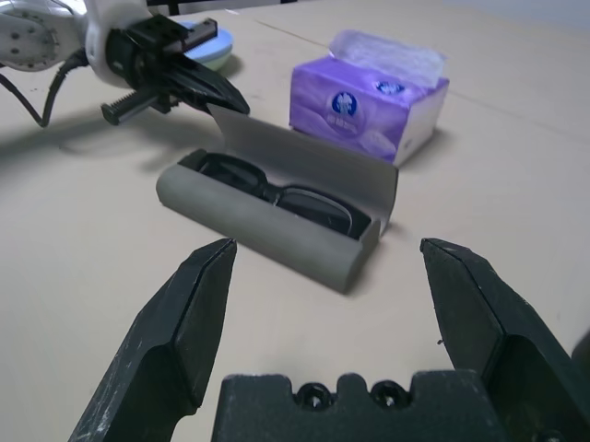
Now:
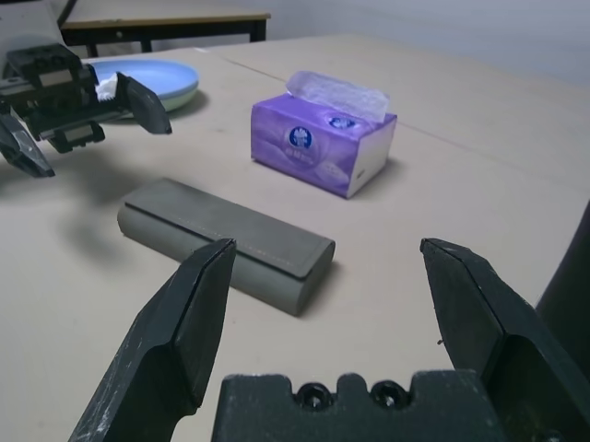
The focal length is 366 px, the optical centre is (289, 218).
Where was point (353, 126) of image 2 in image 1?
[403, 91]
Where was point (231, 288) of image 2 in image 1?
[277, 265]
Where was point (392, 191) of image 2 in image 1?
[440, 163]
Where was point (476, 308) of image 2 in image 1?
on the gripper
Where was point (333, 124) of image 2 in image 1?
[381, 89]
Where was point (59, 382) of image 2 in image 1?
[106, 353]
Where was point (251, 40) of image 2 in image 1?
[281, 1]
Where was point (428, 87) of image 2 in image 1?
[476, 50]
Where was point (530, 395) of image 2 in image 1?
on the gripper
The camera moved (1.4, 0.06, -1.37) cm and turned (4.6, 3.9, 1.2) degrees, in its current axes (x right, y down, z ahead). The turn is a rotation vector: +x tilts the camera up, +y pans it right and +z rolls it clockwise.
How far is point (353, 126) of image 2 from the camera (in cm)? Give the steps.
Match in image 1: (403, 91)
Lens distortion: small
Without the rotation = (403, 91) rotated by (-4.6, -3.9, -1.2) degrees = (372, 123)
Parallax in x = 372 - 353 = 19 px
Pixels from centre = 372 - 289 = 83 px
Depth = (focal length · move right - pixels from centre · move ahead) / parallax = (366 · 1.4 - 83 · (-1.37)) / 19 = (512.4 - (-113.71)) / 19 = 626.11 / 19 = 33.0 cm
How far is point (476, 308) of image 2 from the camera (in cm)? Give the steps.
Match in image 1: it moves with the camera, so can't triangulate
Estimated depth ≈ 8.8 cm
